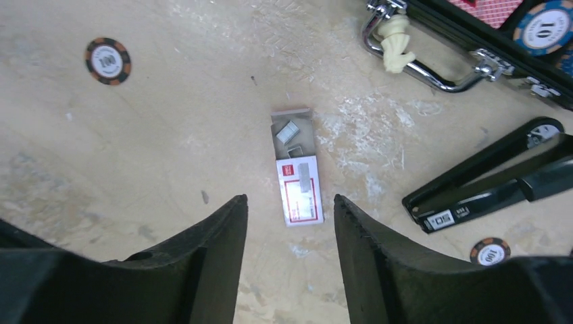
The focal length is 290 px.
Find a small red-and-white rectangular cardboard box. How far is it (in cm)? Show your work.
Location: (293, 131)
Edges: (290, 111), (304, 224)
Size in pixels = √((304 - 290)² + (224 - 111)²) = 114 px
Physical size ≈ 10.7 cm
Distance = focal length · physical size / size in pixels = 290 · 10.7 / 114 = 27.2 cm
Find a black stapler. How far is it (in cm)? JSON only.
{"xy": [519, 170], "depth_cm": 23.0}
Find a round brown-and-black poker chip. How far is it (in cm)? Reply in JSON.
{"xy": [108, 61], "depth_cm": 25.7}
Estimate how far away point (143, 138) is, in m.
0.28
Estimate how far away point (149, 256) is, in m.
0.07
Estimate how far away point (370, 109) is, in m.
0.27
